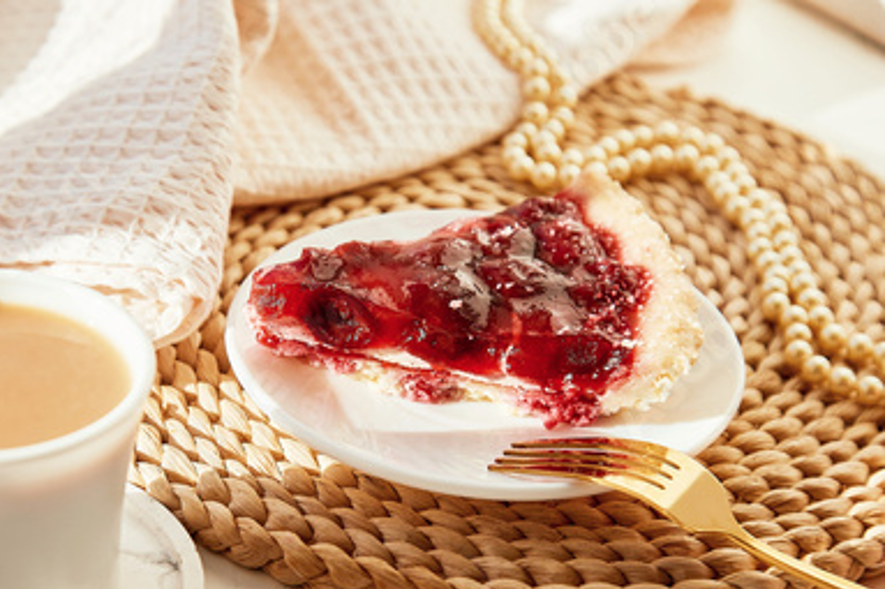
(1) what length is the white ceramic plate
Solution: 13.9 cm.
(2) The slice of cherry pie: how long?
Solution: 13.2 cm.
